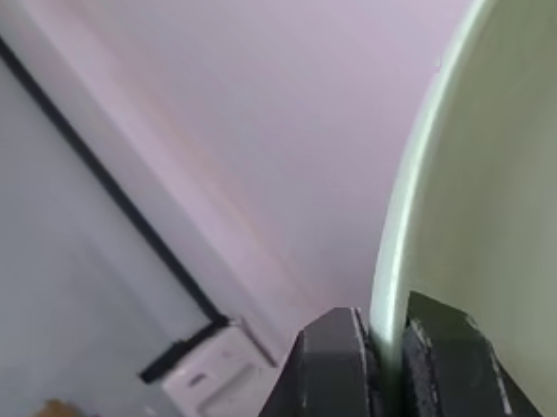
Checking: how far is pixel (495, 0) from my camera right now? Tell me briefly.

Pixel (495, 0) sits 9.0 centimeters from the camera.

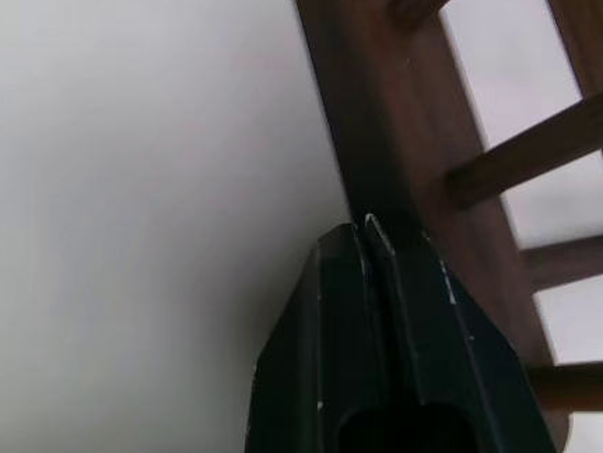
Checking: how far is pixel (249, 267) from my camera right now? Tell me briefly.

Pixel (249, 267) sits 9.9 centimeters from the camera.

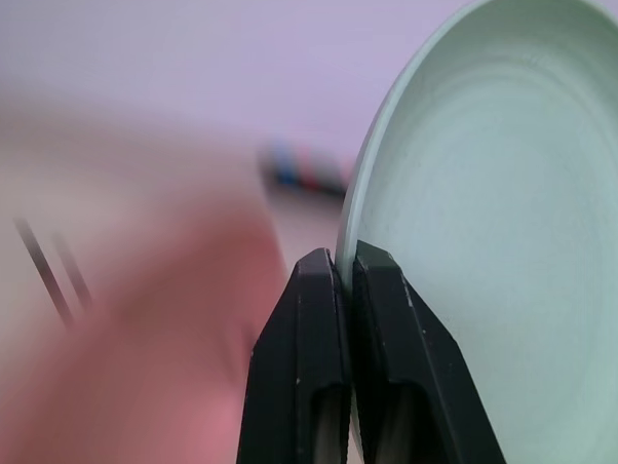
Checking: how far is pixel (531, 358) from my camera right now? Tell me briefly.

Pixel (531, 358) sits 14.6 centimeters from the camera.

